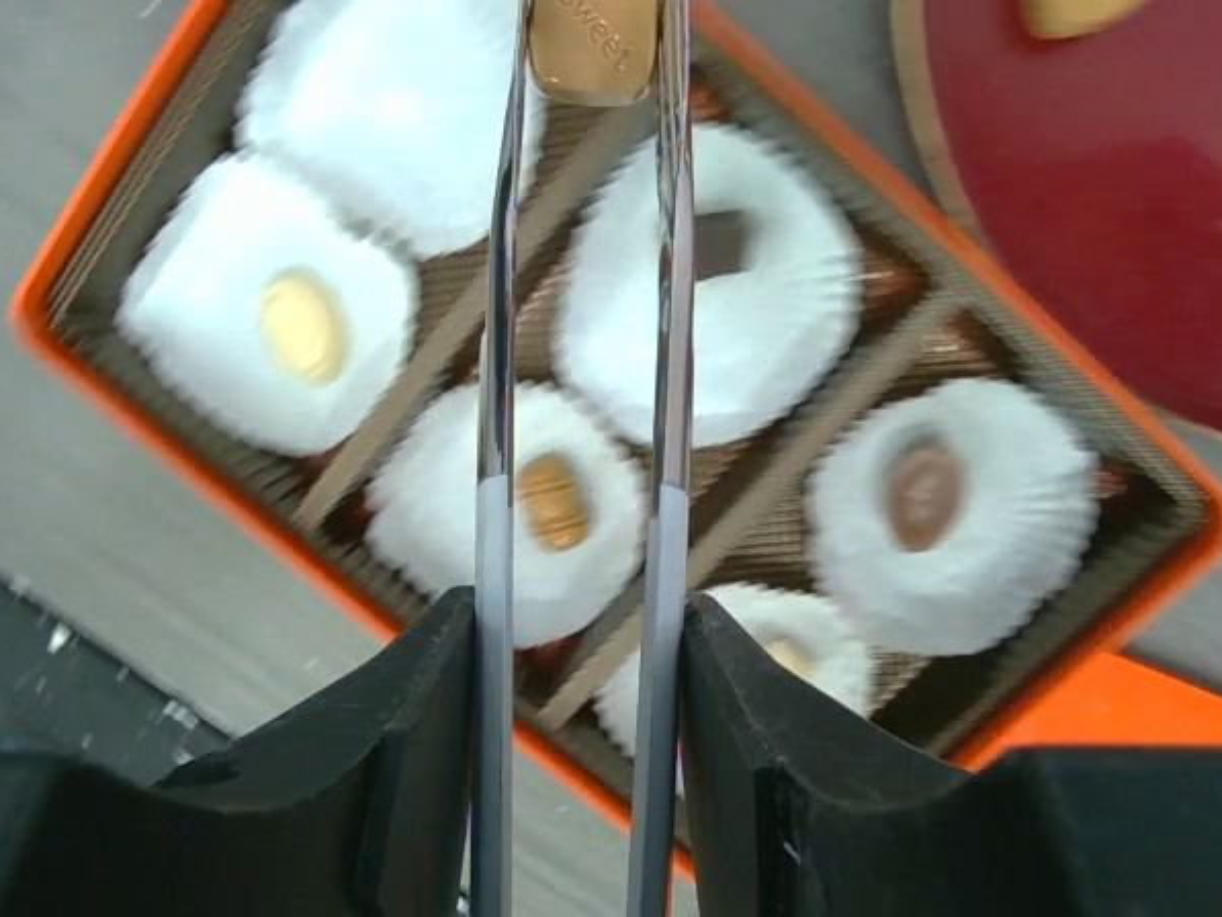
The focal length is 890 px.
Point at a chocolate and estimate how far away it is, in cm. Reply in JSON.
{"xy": [926, 482], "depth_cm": 28.9}
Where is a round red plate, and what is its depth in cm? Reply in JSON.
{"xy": [1202, 162], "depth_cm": 27.5}
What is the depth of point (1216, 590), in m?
0.311
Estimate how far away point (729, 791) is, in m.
0.086
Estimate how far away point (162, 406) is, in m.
0.285
